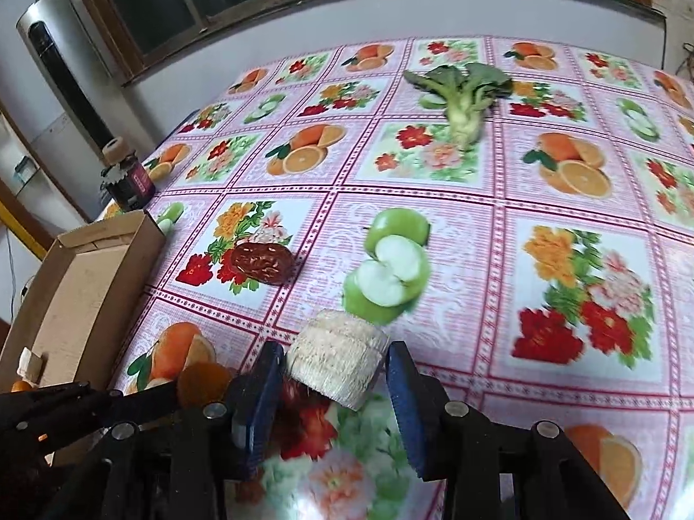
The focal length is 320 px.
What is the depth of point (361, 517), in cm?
11.1
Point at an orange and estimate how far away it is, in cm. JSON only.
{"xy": [305, 158], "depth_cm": 29.0}
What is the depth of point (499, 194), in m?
0.20
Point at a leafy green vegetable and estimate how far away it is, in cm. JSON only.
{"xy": [469, 92], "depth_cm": 24.9}
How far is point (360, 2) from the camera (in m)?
0.88
